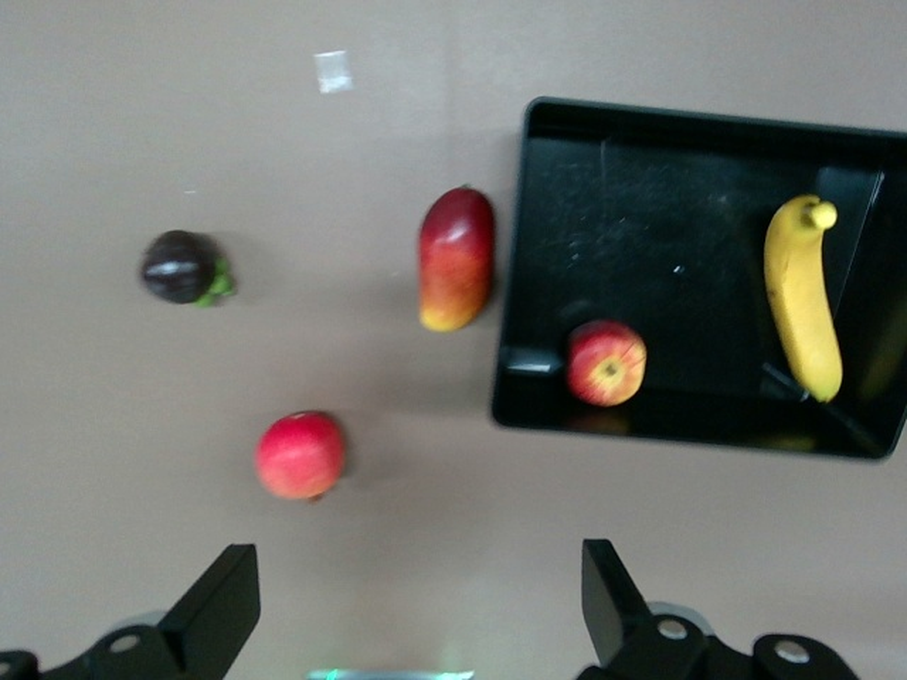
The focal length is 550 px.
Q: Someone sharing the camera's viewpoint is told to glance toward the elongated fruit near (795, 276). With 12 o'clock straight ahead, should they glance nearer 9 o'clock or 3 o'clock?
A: 3 o'clock.
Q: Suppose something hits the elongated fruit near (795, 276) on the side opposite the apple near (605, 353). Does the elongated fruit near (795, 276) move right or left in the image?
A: Left.
